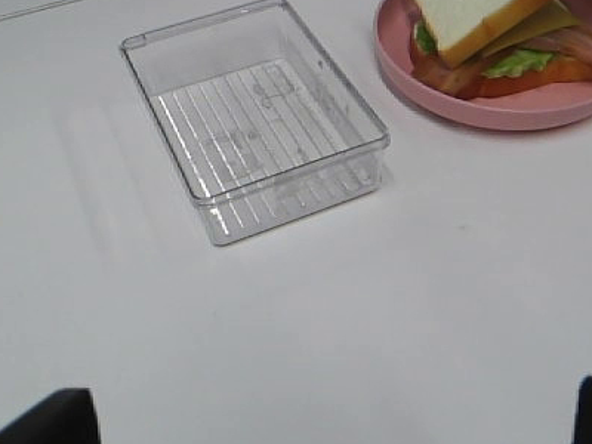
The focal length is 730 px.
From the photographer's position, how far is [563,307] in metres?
0.42

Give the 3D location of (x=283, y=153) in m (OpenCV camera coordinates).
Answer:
(-0.009, -0.050, 0.528)

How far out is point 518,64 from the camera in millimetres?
534

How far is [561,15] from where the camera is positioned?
0.55 m

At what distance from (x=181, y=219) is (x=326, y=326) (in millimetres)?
131

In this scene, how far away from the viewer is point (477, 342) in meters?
0.41

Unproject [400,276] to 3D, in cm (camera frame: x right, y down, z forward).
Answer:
(6.4, 3.3, 44.4)

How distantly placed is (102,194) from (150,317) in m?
0.12

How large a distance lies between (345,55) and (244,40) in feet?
0.27

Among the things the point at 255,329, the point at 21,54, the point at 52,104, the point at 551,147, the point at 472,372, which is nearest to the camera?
the point at 472,372

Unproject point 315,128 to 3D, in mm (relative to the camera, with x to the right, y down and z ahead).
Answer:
(15, -70, 544)

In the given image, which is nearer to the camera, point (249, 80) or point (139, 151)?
point (139, 151)

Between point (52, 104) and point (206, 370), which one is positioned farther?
point (52, 104)

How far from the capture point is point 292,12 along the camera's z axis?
55.7cm

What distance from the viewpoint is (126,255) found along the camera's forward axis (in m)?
0.47

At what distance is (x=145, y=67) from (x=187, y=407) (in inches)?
11.14

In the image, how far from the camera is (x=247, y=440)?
14.89 inches

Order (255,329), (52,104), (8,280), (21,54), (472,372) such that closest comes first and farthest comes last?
1. (472,372)
2. (255,329)
3. (8,280)
4. (52,104)
5. (21,54)

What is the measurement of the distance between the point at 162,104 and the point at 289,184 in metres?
0.17

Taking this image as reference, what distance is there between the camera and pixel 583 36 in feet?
1.80

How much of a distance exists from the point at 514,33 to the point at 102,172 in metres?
0.32

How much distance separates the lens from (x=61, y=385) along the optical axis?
41.0cm

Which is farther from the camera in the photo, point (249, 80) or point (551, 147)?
point (249, 80)
